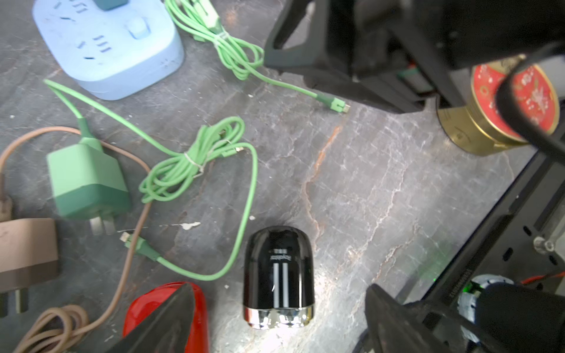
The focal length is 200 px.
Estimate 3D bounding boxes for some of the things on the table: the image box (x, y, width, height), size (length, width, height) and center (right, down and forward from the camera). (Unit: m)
green charger: [47, 118, 85, 101]; [0.081, 0.029, 0.042]; [-0.150, -0.008, 0.156] m
green cable: [44, 79, 214, 202]; [0.172, 0.132, 0.036]; [-0.110, 0.006, 0.161] m

